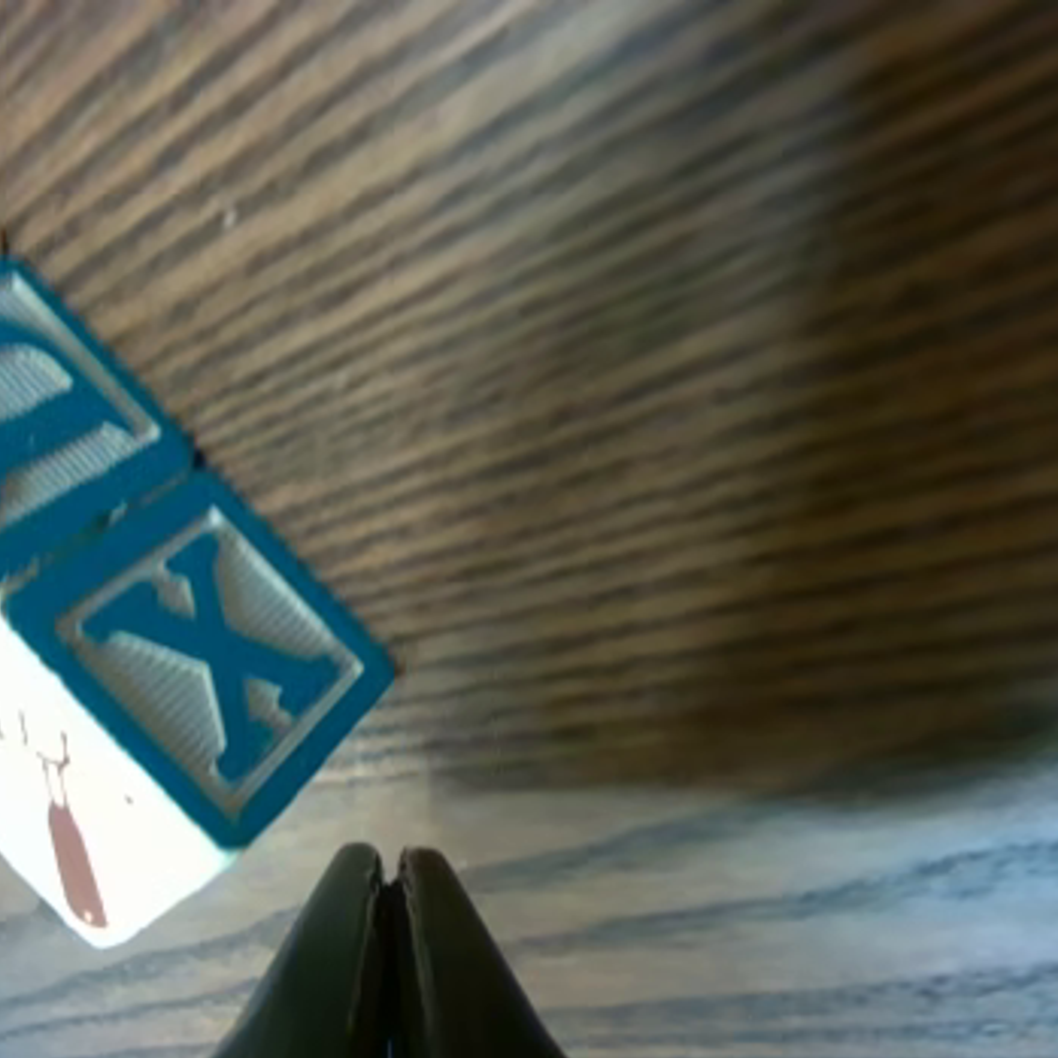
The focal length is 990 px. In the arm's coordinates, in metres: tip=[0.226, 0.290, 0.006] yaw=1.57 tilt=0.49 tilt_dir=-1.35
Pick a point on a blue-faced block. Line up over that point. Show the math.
Blue-faced block: at (207, 653)
Spot straight below the gripper: (455, 790)
Error right in the image: about -0.018 m
Error up in the image: about 0.024 m
Image right, in the arm's axes = (cos(yaw), sin(yaw)) = (cos(1.57), sin(1.57)) = (0.001, 1.000)
Image up, in the arm's axes = (-sin(yaw), cos(yaw)) = (-1.000, 0.001)
Move = error right * image right + error up * image up = -0.018 * (0.001, 1.000) + 0.024 * (-1.000, 0.001) = (-0.024, -0.018) m
New position = tip + move = (0.226, 0.290) + (-0.024, -0.018) = (0.202, 0.272) m
Distance to move = sqrt((-0.024)^2 + (-0.018)^2) = 0.030 m
Lined up before moving (within 0.02 m)? 0.030 >= 0.02, so no
